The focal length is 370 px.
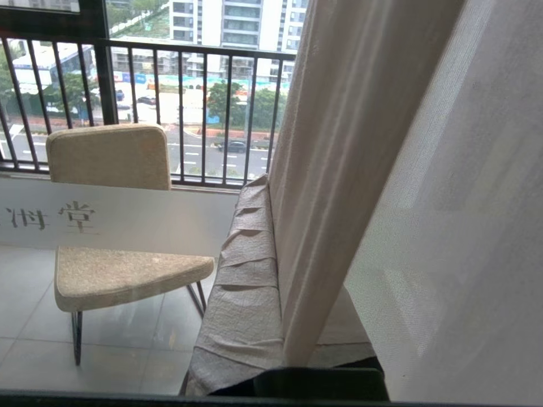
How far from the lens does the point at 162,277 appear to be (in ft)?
4.152

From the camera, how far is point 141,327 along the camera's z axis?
152.9cm

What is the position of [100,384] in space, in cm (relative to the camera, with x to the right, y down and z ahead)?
(-64.4, 68.6, 131.6)

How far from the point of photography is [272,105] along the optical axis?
1.765m

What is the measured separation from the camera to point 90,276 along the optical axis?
1221 millimetres

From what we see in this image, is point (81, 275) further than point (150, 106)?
No

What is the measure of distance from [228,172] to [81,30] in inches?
38.23

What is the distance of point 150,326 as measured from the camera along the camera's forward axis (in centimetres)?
153.9

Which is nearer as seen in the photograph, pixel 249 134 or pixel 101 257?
pixel 101 257

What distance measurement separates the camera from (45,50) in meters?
1.644

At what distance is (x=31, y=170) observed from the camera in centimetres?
190.7

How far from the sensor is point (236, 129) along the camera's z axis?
183.3 centimetres

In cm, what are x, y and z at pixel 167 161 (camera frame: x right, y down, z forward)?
(-46.4, -18.7, 160.9)

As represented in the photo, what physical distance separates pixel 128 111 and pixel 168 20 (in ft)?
1.576

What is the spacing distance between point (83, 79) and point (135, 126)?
53.1cm

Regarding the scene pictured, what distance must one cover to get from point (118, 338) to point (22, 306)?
481 millimetres

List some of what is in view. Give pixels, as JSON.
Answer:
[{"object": "curtains", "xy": [328, 170]}]
